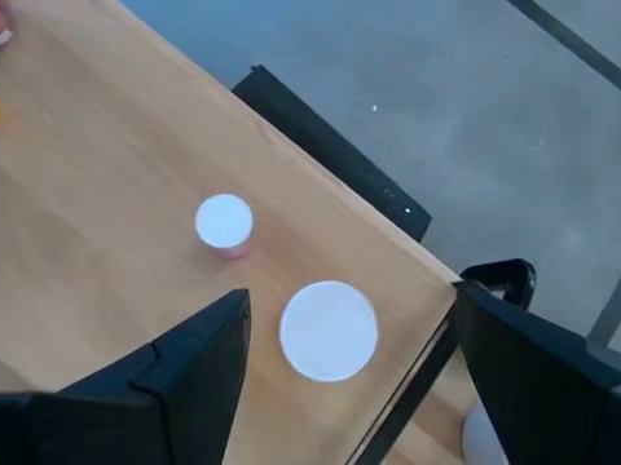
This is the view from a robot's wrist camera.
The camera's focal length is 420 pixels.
Operator: Is the surface at <221, 57> more remote from the camera than the surface at <388, 433>?
Robot: yes
Operator: Which is closer to the camera if you compare the surface at <342, 222> and the surface at <384, 146>?
Robot: surface at <342, 222>
Operator: closer one? the surface at <359, 297> / the surface at <529, 153>
Robot: surface at <359, 297>
Operator: please estimate depth for the surface at <578, 207>
Answer in cm. Round it.
Robot: 137
